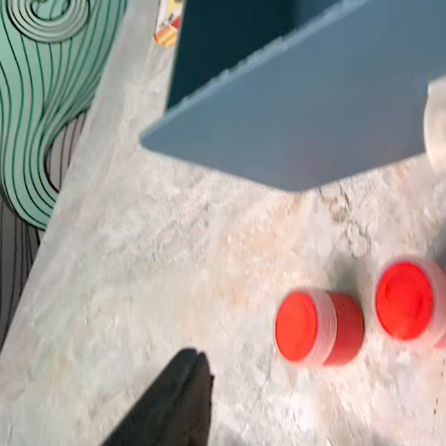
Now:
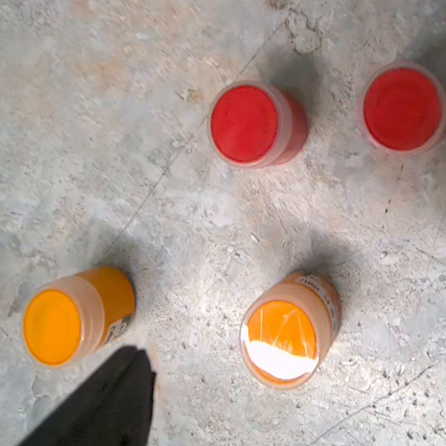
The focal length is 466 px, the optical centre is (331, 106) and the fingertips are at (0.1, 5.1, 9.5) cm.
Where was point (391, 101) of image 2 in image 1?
[393, 294]
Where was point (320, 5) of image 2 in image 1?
[367, 213]
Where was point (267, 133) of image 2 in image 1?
[309, 333]
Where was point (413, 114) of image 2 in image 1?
[411, 305]
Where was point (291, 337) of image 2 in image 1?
out of view
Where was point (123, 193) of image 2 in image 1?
[241, 398]
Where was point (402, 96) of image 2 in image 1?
[400, 288]
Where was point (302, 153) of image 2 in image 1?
[361, 352]
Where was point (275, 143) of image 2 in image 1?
[317, 342]
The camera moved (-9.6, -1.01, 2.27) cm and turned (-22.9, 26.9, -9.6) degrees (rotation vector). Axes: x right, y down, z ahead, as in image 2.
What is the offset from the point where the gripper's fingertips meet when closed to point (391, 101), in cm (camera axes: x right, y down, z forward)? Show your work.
Match in image 1: (393, 294)
Lens distortion: small
Without the rotation = (393, 294) rotated by (22.9, -26.9, 9.6) degrees = (152, 90)
Disparity in x = 152 − 391 = -239 px
Pixels from centre = 152 − 331 = -179 px
Depth = (focal length × move right − pixels from centre × move ahead) ÷ disparity = (466 × (-9.6) − (-179) × 2.27) ÷ (-239) = (-4473.6 − (-406.33)) ÷ (-239) = -4067.27 ÷ (-239) = 17.0 cm
Right of the camera = (x − centre x) × depth ÷ focal length = (391 − 331) × 17.0 ÷ 466 = 2.2 cm
Down from the camera = (y − centre y) × depth ÷ focal length = (101 − 106) × 17.0 ÷ 466 = -0.2 cm
From the fingertips = (right, down, depth) − fingertips = (2.2, -0.2, 17.0) − (0.1, 5.1, 9.5) = (2.1, -5.3, 7.5) cm
Between the fingers? no
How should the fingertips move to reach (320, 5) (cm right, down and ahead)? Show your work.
Match in image 1: (367, 213)
Lens distortion: small
Without the rotation = (367, 213) rotated by (22.9, -26.9, 9.6) degrees = (133, 7)
Disparity in x = 133 − 320 = -187 px
Pixels from centre = 133 − 331 = -198 px
Depth = (focal length × move right − pixels from centre × move ahead) ÷ disparity = (466 × (-9.6) − (-198) × 2.27) ÷ (-187) = (-4473.6 − (-449.46)) ÷ (-187) = -4024.14 ÷ (-187) = 21.5 cm
Right of the camera ≈ -0.5 cm
Down from the camera ≈ -4.4 cm
From the fingertips = (right, down, depth) − fingertips = (-0.5, -4.4, 21.5) − (0.1, 5.1, 9.5) = (-0.6, -9.5, 12.0) cm
Between the fingers? no
